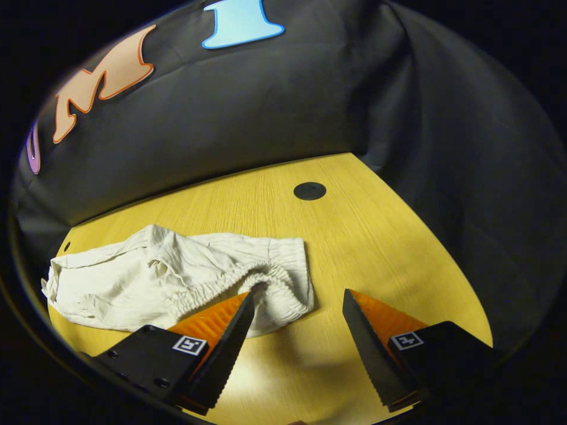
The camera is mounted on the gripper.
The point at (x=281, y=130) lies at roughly 30.3 centimeters from the camera.
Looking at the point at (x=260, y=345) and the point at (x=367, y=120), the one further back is the point at (x=367, y=120).
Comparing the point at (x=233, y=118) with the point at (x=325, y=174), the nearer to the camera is the point at (x=233, y=118).
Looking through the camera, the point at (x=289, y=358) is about 11.6 centimeters away.
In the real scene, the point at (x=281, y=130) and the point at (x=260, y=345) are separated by 34.6 centimeters, point to point.
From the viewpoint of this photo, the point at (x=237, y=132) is 29.2 centimeters away.
